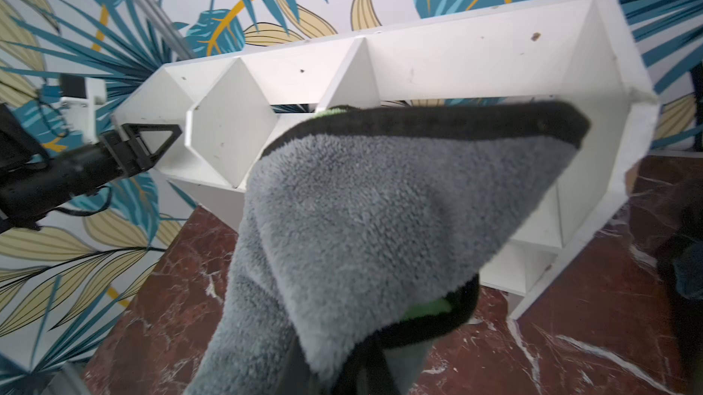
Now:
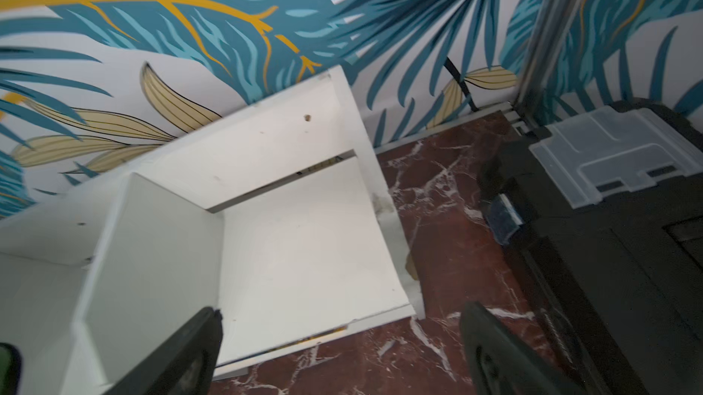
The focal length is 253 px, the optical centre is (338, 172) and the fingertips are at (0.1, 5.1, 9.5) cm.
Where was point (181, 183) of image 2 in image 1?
[385, 64]
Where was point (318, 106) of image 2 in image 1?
[555, 26]
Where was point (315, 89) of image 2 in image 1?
[567, 3]
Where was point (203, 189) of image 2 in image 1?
[394, 79]
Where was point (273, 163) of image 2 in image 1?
[470, 76]
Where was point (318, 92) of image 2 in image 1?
[568, 8]
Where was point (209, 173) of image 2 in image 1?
[411, 63]
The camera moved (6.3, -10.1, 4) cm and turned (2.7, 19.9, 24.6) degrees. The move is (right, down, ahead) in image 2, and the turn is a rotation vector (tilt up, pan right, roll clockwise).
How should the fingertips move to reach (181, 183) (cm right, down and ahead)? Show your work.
Match in image 1: (385, 64)
Lens distortion: small, but non-square pixels can throw off triangulation
Estimated depth: about 23.9 cm
Right of the camera = (x - centre x) * depth / focal length = (181 - 338) * 23.9 / 253 = -14.8 cm
Down from the camera = (y - centre y) * depth / focal length = (183 - 172) * 23.9 / 253 = 1.0 cm
Offset = (right, down, depth) - fingertips = (-14.8, 1.0, 23.9) - (0.1, 5.1, 9.5) = (-14.9, -4.1, 14.4) cm
Between the fingers? no
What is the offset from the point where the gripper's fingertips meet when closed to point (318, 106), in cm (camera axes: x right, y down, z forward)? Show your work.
Match in image 1: (555, 26)
Lens distortion: small
Without the rotation = (555, 26) rotated by (-2.7, -19.9, -24.6) degrees = (373, 16)
Disparity in y = 16 - 106 = -90 px
Pixels from centre = 16 - 172 = -156 px
Depth = (focal length * move down - pixels from centre * move ahead) / disparity = (253 * (-10.1) - (-156) * 4) / (-90) = (-2555.3 - (-624)) / (-90) = -1931.3 / (-90) = 21.5 cm
Right of the camera: about -1.7 cm
Down from the camera: about -5.3 cm
Offset = (right, down, depth) - fingertips = (-1.7, -5.3, 21.5) - (0.1, 5.1, 9.5) = (-1.8, -10.4, 12.0) cm
Between the fingers? no
